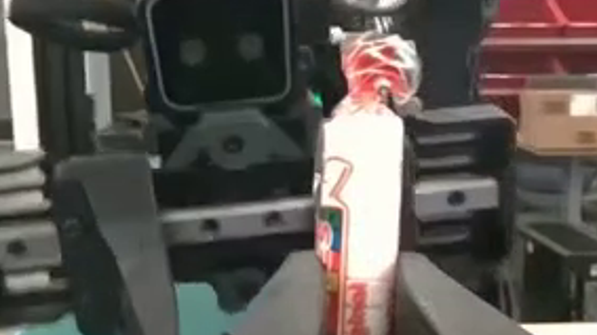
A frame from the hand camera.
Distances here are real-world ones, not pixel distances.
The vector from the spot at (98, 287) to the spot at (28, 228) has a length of 3.4 cm.
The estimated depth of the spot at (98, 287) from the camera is 19.9 cm.
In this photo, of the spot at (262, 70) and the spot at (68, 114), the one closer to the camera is the spot at (262, 70).
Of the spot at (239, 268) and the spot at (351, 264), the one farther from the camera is the spot at (239, 268).
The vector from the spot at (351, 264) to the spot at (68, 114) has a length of 53.2 cm.
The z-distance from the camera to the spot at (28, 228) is 21.4 cm.
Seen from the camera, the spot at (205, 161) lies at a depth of 21.6 cm.
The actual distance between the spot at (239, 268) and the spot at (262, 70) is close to 6.5 cm.
